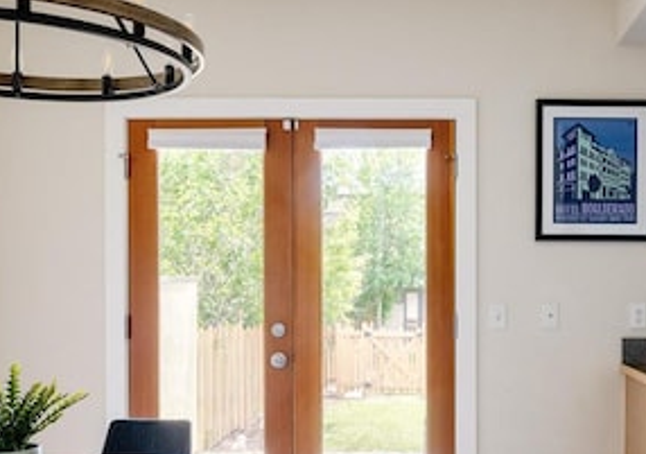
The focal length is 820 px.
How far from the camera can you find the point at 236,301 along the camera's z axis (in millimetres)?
3680

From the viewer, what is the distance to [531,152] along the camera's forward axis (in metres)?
3.55

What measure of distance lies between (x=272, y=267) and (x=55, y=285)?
3.13ft

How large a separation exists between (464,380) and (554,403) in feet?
1.37

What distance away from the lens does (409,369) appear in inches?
141

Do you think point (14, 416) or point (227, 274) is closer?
point (14, 416)

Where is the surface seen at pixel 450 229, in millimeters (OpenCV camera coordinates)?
(569, 12, 3594)

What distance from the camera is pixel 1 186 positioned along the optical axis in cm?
385

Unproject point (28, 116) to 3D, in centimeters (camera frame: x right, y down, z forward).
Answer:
(-126, -47, 386)

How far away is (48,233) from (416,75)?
69.2 inches

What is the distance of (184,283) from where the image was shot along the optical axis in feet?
12.2

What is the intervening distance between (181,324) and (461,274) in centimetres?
125

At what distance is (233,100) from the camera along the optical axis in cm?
372

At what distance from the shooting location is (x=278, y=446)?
361 centimetres

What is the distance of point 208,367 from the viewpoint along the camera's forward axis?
12.1 feet

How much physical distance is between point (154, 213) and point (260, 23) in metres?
0.95

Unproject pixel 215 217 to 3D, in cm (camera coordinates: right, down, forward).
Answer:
(-46, -3, 371)

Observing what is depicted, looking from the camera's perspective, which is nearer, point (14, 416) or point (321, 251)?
point (14, 416)

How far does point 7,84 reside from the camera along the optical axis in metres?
2.27

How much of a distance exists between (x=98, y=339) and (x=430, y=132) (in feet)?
5.64
